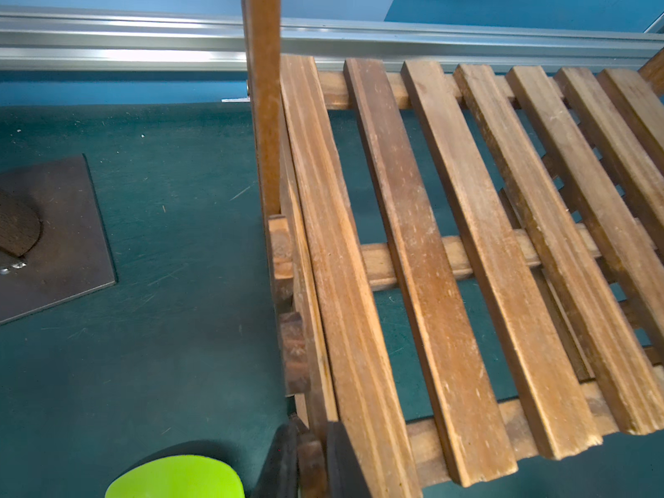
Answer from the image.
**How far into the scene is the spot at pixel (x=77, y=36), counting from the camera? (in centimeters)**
23.8 centimeters

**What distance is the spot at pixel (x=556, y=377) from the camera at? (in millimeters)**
119 millimeters

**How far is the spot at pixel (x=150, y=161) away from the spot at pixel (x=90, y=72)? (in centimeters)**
10.0 centimeters

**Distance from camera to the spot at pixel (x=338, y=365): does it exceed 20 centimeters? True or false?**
False

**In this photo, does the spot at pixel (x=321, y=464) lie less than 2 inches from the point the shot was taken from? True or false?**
False

